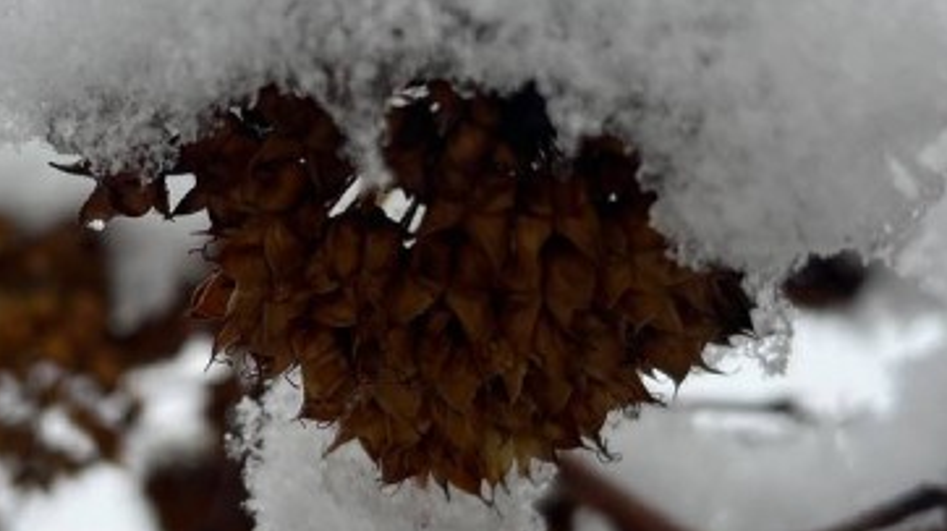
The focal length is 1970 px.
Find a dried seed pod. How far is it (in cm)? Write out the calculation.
Pixel: (440, 275)
Edge pixels: (100, 187), (739, 333)
Size in pixels = sqrt((739 - 100)**2 + (333 - 187)**2) = 655 px
Physical size ~ 3.8 cm
Depth = focal length * physical size / size in pixels = 1970 * 3.8 / 655 = 11.4 cm
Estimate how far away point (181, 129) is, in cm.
11.4
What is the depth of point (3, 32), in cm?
11.2
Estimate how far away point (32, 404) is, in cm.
24.2
